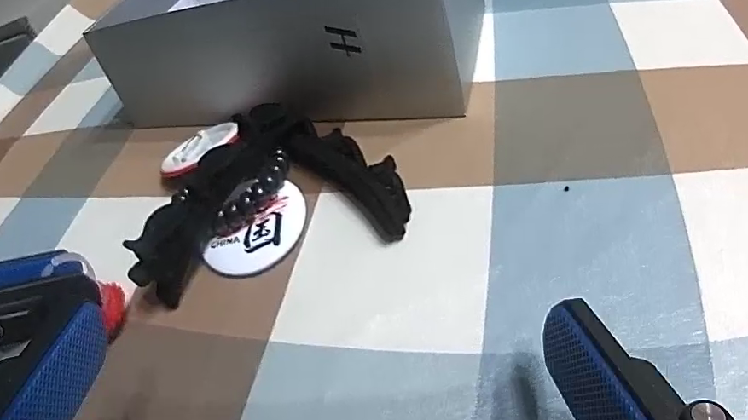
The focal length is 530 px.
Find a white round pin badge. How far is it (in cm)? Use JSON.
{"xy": [254, 249], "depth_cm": 17.8}
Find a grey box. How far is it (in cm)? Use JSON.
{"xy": [358, 14], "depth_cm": 18.8}
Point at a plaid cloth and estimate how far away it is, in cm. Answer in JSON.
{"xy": [714, 137], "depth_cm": 15.2}
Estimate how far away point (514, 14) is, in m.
0.254
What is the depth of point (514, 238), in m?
0.154
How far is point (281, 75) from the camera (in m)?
0.221
